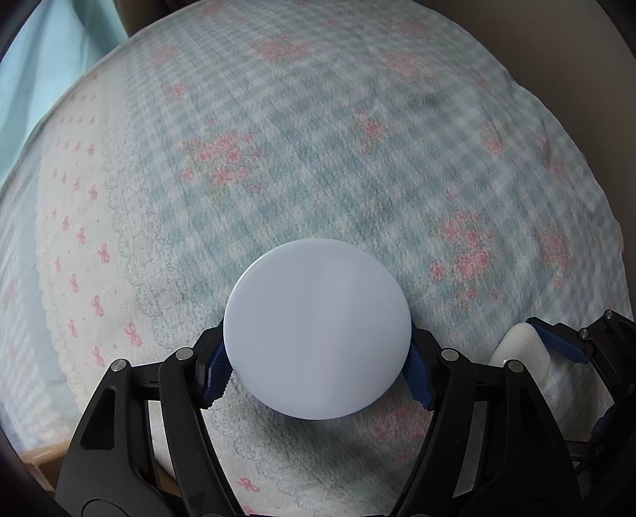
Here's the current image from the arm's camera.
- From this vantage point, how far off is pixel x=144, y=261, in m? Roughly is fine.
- Approximately 0.14 m.
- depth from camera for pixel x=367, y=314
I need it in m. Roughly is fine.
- Estimated at 0.09 m.
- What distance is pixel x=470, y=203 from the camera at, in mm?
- It's roughly 135 mm from the lens.
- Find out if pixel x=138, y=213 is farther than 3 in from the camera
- Yes
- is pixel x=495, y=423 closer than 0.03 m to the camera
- No
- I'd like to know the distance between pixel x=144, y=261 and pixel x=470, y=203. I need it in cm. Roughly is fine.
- Roughly 22 cm.
